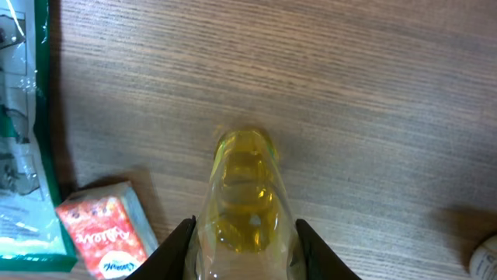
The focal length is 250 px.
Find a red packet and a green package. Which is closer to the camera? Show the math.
Red packet: pixel (101, 214), depth ≈ 18.1 cm
Green package: pixel (36, 249), depth ≈ 21.3 cm
Compare the depths: 18.1 < 21.3
Closer to the camera: red packet
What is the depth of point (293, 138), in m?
0.19
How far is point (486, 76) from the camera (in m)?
0.17
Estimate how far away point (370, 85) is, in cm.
17.6
